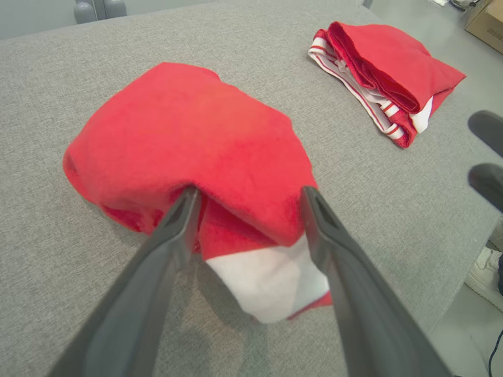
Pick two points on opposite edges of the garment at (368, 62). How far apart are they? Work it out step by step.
Real span ≈ 18.0 cm
Edge pixels: (325, 30), (434, 112)
Span in the image = sqrt((434 - 325)^2 + (112 - 30)^2) = 136 px
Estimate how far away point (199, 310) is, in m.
0.170
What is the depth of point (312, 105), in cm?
29.0
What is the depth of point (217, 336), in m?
0.167
